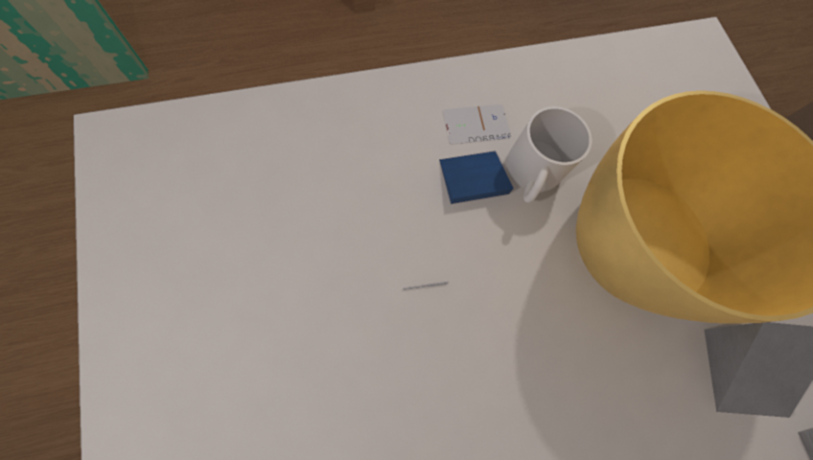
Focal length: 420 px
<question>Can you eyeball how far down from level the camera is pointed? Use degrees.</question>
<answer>71</answer>
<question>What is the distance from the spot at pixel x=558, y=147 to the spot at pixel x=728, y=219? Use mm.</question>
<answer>220</answer>
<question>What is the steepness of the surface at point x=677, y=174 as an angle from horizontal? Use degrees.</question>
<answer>71</answer>
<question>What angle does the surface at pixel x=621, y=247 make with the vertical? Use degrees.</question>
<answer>4</answer>
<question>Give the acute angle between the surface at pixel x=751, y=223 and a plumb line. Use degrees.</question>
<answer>15</answer>
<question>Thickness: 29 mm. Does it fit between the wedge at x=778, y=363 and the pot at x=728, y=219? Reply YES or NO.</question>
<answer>NO</answer>
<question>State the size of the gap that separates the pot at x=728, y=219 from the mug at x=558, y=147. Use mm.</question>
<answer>16</answer>
